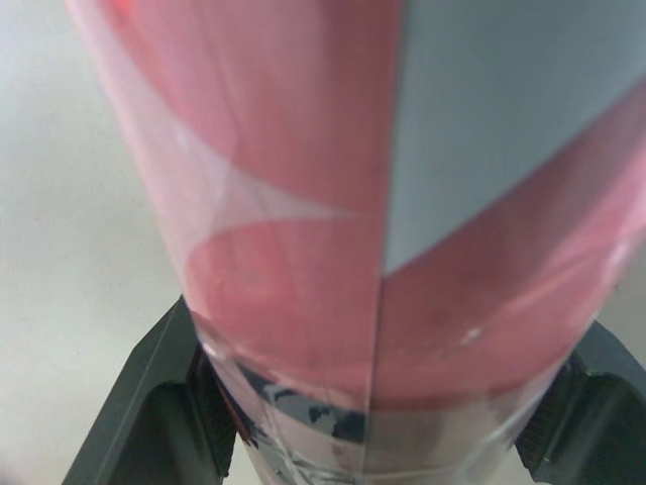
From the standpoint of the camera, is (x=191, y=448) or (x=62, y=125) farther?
(x=62, y=125)

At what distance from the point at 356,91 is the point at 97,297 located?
98 millimetres

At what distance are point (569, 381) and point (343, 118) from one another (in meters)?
0.06

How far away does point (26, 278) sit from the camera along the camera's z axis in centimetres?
11.6

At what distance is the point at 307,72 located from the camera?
5.9 centimetres

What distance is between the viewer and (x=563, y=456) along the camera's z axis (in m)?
0.07

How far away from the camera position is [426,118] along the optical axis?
0.209ft

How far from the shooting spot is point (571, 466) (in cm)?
6.4

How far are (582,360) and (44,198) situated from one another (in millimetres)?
137

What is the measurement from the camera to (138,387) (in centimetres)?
6.2

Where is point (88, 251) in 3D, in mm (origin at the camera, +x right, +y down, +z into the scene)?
(-69, 3, 115)

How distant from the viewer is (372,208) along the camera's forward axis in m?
0.07

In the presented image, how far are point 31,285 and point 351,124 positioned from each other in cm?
11.0

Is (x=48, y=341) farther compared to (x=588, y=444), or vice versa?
(x=48, y=341)

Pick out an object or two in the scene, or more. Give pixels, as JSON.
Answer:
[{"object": "tube", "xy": [353, 253]}]

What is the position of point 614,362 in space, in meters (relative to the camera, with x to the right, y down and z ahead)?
(0.046, 0.019, 0.062)

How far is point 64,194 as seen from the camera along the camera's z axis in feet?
0.37
